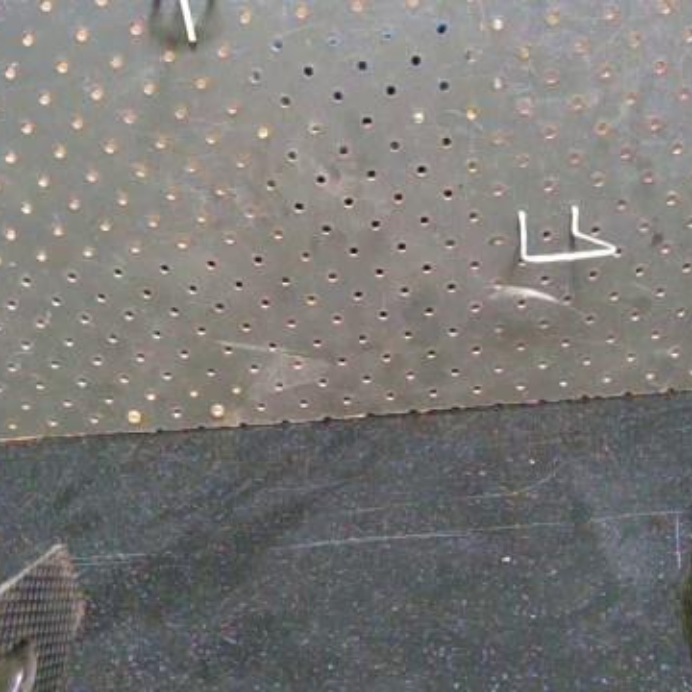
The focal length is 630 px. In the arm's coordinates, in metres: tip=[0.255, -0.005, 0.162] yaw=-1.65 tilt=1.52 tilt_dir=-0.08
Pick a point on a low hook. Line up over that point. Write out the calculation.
Low hook: pixel (569, 256)
Going straight down, the gripper lands: below the image
Offset right in the image ≈ 0.092 m
Offset up in the image ≈ 0.256 m
Image right, in the arm's axes = (cos(yaw), sin(yaw)) = (cos(-1.65), sin(-1.65)) = (-0.079, -0.997)
Image up, in the arm's axes = (-sin(yaw), cos(yaw)) = (0.997, -0.079)
Move = offset right × image right + offset up × image up = 0.092 × (-0.079, -0.997) + 0.256 × (0.997, -0.079) = (0.248, -0.112) m
Goal = tip + move = (0.255, -0.005) + (0.248, -0.112) = (0.503, -0.117) m
Length of the move = √(0.248² + (-0.112)²) = 0.272 m
Lined up already (within 0.02 m)? 0.272 ≥ 0.02, so no
